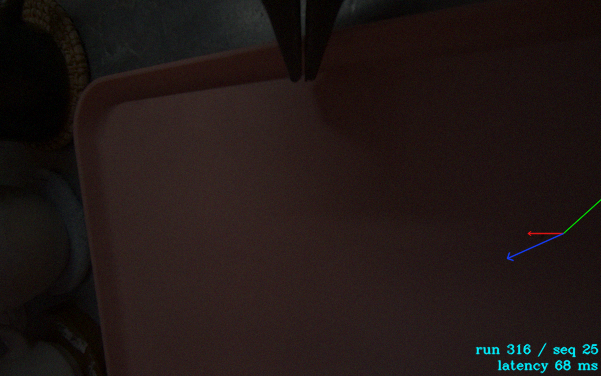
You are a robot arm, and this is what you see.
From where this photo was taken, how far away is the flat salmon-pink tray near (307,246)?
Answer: approx. 116 millimetres
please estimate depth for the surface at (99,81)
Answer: approx. 131 millimetres
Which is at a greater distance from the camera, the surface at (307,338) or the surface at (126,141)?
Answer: the surface at (126,141)
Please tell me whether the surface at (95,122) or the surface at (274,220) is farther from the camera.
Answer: the surface at (95,122)
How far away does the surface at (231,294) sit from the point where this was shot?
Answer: approx. 132 millimetres
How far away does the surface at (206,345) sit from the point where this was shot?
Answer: approx. 143 millimetres
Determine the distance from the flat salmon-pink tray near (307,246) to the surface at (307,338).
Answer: approx. 51 millimetres
